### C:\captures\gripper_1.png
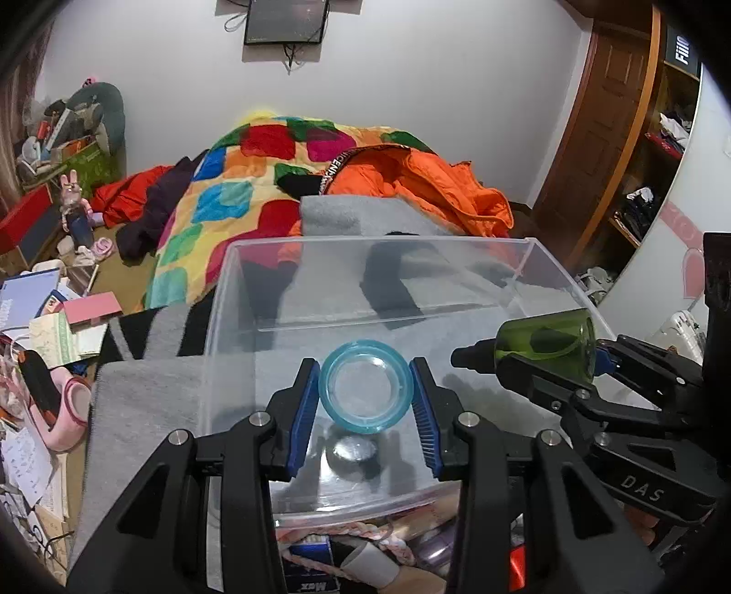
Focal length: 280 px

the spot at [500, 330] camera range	5.6 inches.
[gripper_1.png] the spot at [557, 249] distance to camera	72.6 inches.
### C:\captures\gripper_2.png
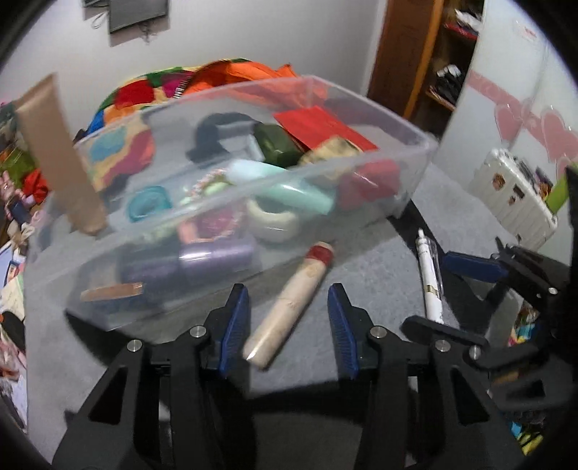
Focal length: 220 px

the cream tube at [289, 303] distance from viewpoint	4.4 inches.
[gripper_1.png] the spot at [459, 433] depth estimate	2.8 inches.
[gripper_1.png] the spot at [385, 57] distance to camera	45.0 inches.
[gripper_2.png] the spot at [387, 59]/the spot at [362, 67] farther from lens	The spot at [362, 67].
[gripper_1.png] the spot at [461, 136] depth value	63.6 inches.
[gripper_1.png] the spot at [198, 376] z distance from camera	6.5 inches.
